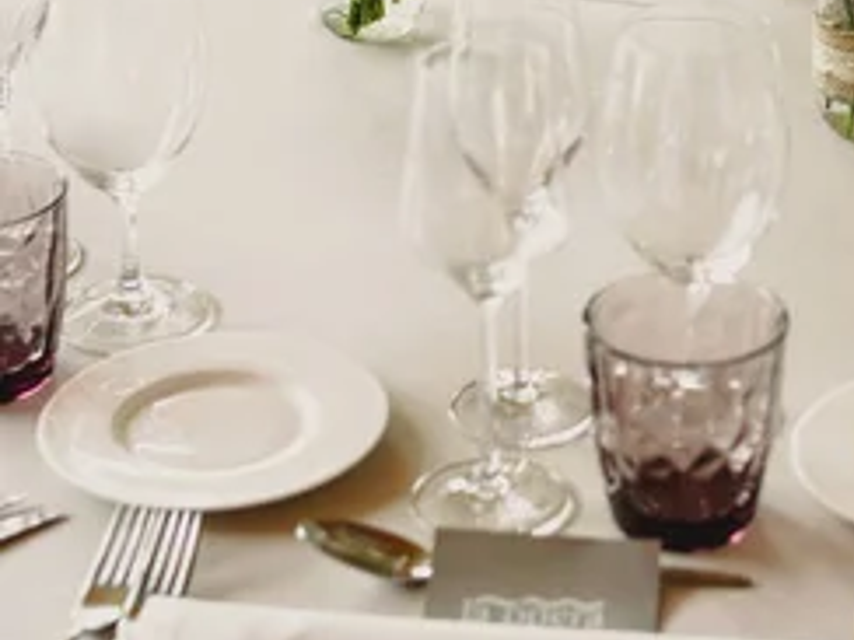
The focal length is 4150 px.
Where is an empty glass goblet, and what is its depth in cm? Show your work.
Location: (488, 285)
Opposite edges: (432, 50), (505, 533)
Apparent size = √((505 - 432)² + (533 - 50)²) = 488 px
True size ≈ 19.5 cm
Distance from the camera = focal length · true size / apparent size = 4150 · 19.5 / 488 = 165.8 cm
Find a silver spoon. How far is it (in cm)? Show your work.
Location: (421, 561)
Opposite edges: (299, 540), (750, 582)
Apparent size = √((750 - 299)² + (582 - 540)²) = 453 px
True size ≈ 18.0 cm
Distance from the camera = focal length · true size / apparent size = 4150 · 18.0 / 453 = 164.9 cm
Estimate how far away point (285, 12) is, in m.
2.138
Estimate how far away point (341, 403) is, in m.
1.741
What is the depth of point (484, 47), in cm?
167.3
